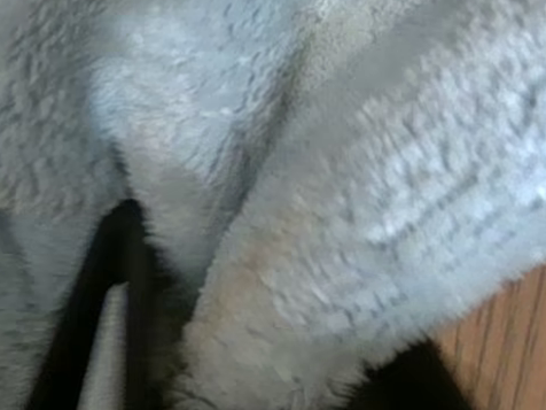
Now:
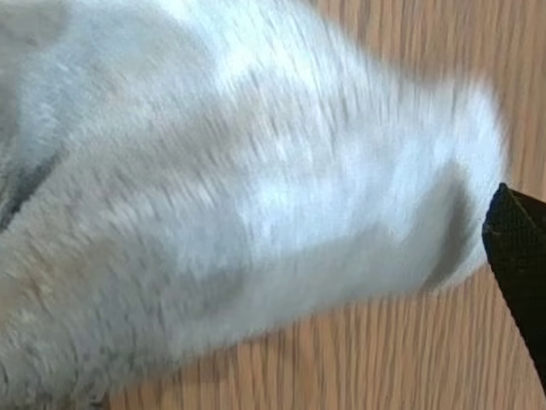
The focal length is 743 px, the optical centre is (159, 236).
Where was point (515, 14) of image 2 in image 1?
out of view
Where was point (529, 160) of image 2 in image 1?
out of view
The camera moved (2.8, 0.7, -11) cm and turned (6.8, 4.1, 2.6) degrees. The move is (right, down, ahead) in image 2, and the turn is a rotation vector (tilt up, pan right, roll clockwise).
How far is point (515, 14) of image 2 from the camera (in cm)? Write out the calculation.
In image 1: out of view, so can't triangulate
Depth by eye ≈ 28.1 cm
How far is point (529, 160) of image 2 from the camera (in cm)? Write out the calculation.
In image 1: out of view, so can't triangulate
Depth by eye ≈ 30.0 cm
